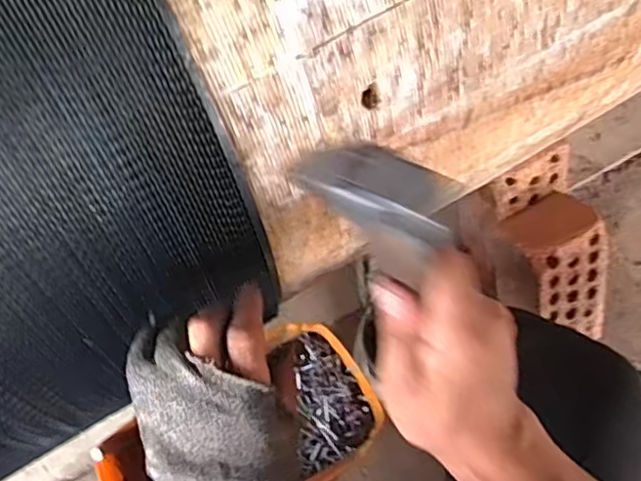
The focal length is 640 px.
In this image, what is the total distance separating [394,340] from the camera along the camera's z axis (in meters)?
0.346

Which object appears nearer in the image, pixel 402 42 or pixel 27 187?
pixel 27 187

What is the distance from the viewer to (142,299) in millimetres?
406

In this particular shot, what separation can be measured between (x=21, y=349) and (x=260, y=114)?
20.7cm

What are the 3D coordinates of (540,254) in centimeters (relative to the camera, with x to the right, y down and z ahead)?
(25.7, 1.9, 79.4)

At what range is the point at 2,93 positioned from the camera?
0.317 m

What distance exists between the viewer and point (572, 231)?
0.798 m

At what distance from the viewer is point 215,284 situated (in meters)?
0.429

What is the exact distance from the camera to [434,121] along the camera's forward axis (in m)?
0.471

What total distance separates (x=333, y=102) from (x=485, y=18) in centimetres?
11.8

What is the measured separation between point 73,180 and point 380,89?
0.202 metres

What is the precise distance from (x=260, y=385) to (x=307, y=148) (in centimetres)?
15.8

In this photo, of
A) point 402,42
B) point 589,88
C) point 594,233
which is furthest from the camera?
point 594,233

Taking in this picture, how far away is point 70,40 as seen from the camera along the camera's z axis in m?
0.327

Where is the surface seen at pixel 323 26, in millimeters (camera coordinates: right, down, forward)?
(-1, -123, 385)

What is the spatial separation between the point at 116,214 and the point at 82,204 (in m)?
0.021

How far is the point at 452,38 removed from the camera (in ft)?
1.427

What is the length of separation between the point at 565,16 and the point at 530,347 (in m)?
0.275

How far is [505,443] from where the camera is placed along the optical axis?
1.189 ft

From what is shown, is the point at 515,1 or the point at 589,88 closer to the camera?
the point at 515,1

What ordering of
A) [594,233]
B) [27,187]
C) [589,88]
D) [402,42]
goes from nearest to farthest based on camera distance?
[27,187] → [402,42] → [589,88] → [594,233]

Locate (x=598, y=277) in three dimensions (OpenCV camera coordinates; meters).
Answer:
(0.349, 0.051, 0.855)
